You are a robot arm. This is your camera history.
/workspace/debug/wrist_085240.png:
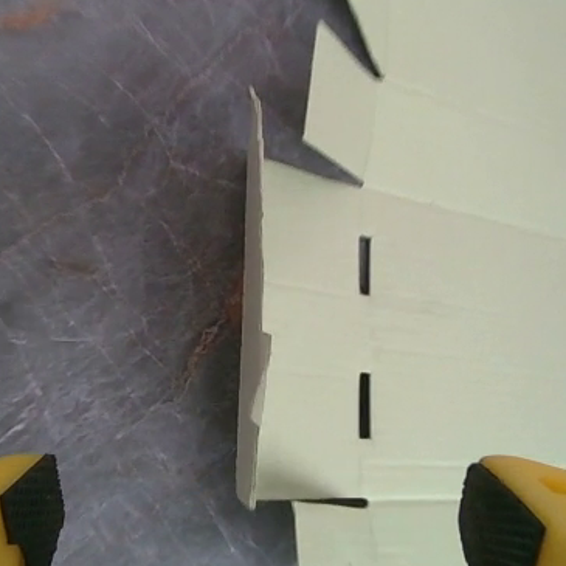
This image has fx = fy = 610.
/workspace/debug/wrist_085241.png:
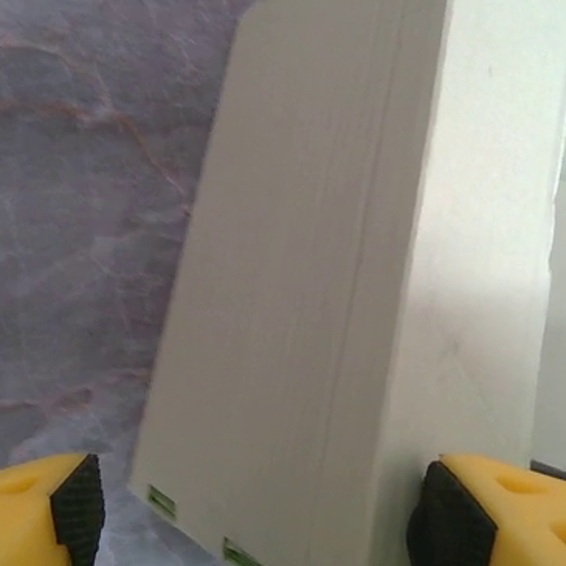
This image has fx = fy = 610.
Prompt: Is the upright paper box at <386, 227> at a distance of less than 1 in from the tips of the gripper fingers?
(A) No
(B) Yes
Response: A

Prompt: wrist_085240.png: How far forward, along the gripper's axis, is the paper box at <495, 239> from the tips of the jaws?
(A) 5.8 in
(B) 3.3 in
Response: A

